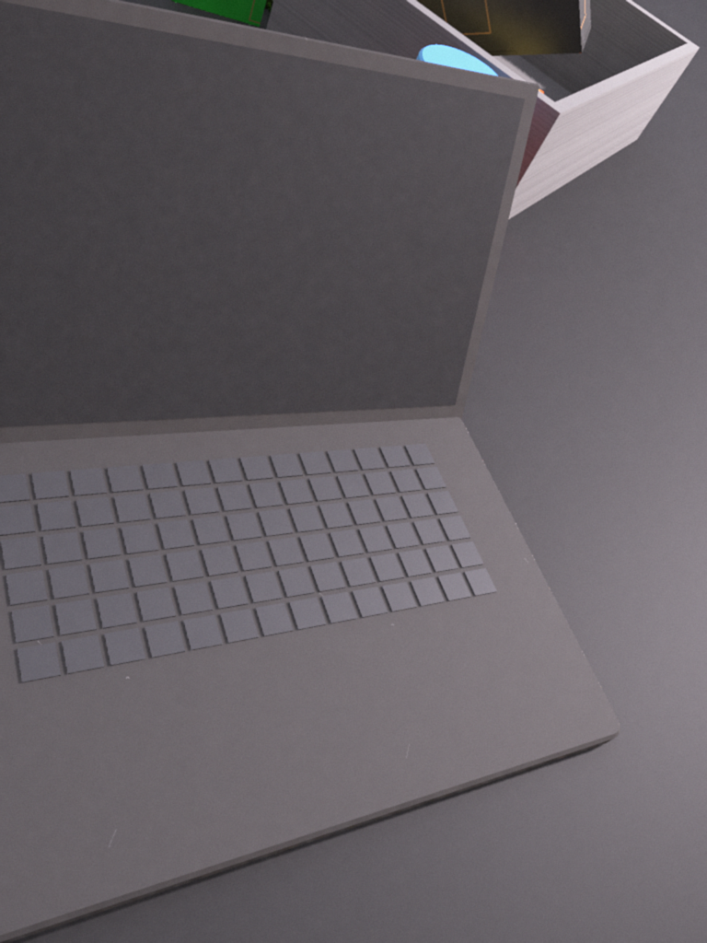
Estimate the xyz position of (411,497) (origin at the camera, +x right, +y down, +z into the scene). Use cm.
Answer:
(3.6, 1.6, 49.8)

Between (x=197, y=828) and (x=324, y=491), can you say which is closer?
(x=197, y=828)

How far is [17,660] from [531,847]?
0.264 meters

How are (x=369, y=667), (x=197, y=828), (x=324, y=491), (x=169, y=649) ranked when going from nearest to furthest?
(x=197, y=828)
(x=169, y=649)
(x=369, y=667)
(x=324, y=491)

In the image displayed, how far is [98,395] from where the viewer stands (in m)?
0.432

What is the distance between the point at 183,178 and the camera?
40.1 cm

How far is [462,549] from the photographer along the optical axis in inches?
19.21

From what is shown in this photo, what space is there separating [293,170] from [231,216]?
41mm

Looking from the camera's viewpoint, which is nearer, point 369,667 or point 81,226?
point 81,226

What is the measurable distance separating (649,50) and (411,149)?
67.2 cm

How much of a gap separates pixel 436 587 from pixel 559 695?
3.55 inches

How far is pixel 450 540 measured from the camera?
48.9 centimetres

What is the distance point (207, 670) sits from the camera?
386mm

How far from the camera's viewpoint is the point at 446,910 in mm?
371

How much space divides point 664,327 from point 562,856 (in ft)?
1.707

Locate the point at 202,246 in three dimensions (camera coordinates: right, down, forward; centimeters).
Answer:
(-7.9, -11.8, 42.1)

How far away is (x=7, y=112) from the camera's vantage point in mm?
354

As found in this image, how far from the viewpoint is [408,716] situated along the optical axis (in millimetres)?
409

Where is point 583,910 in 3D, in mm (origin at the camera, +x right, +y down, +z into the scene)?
(112, 214, 394)

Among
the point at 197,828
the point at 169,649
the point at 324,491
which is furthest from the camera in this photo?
the point at 324,491

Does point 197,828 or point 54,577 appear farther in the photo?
point 54,577

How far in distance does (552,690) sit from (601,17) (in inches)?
33.90

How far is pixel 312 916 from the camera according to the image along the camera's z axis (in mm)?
349
